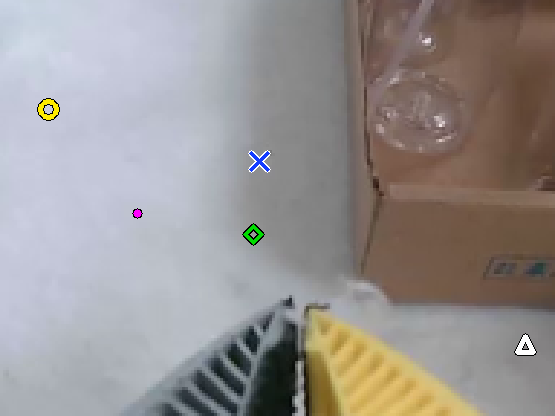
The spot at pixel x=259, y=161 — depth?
approx. 11.6 inches

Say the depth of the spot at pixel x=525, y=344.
approx. 10.0 inches

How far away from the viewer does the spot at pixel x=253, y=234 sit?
approx. 10.7 inches

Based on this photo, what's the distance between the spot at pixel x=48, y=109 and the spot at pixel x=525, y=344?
approx. 8.5 inches

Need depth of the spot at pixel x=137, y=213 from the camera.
approx. 11.0 inches

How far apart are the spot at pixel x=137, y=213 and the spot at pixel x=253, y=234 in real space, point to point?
approx. 1.8 inches

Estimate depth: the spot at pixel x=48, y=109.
approx. 12.3 inches

